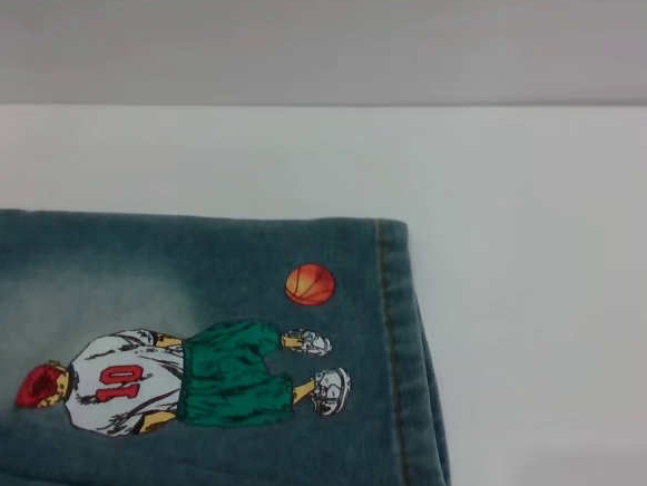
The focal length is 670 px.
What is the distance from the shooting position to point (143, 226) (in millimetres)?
412

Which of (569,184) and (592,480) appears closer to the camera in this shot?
(592,480)

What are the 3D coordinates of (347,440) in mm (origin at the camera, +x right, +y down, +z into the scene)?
(12, 93, 317)

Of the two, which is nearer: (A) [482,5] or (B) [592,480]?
(B) [592,480]

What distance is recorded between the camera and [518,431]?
1.041 ft

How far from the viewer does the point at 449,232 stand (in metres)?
0.399

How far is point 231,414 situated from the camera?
33.0cm

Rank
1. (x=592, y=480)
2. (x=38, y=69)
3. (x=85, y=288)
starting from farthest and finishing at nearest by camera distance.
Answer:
(x=38, y=69) > (x=85, y=288) > (x=592, y=480)

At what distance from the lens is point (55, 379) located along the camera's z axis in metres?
0.346

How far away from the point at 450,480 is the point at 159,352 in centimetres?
16.1

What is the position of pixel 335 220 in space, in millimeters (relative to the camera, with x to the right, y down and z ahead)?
(7, -14, 405)

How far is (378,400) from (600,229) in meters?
0.171

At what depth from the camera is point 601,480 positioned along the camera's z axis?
300 mm

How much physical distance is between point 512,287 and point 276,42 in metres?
0.214

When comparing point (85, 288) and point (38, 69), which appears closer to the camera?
point (85, 288)

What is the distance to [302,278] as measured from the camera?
38.1 cm

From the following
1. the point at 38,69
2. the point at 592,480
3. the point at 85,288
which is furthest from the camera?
the point at 38,69

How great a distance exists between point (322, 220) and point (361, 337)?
3.36 inches

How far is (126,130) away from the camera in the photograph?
1.568ft

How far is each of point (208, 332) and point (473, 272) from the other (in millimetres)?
150

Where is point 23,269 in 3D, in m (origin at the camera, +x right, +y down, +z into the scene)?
(-0.174, 0.015, 0.396)

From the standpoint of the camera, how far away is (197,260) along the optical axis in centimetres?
39.4

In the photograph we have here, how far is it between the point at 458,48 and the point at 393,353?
20.7cm
